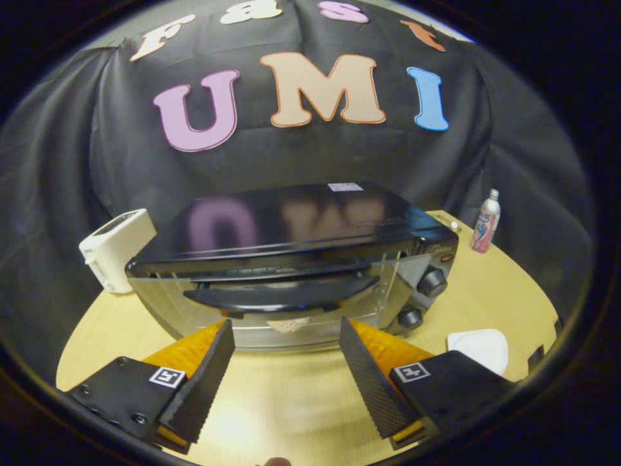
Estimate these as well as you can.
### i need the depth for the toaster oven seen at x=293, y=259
0.165 m

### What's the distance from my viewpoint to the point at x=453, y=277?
0.392 m

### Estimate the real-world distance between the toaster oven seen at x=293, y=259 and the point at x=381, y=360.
0.108 m

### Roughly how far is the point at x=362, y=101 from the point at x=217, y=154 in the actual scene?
0.483 m

